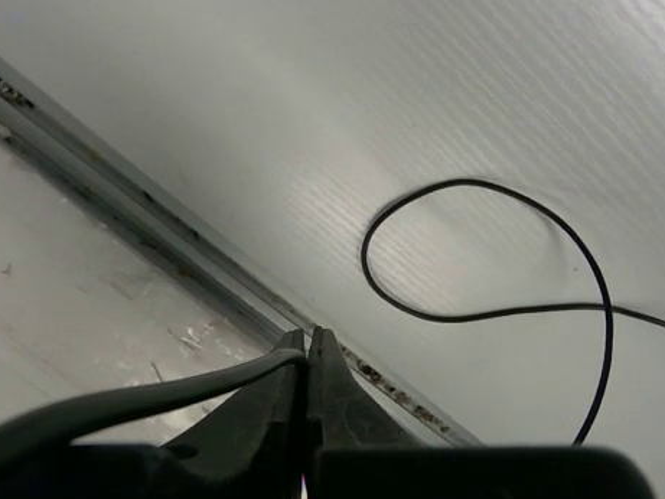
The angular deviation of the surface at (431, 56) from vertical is 90°.
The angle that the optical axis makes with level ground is 67°.
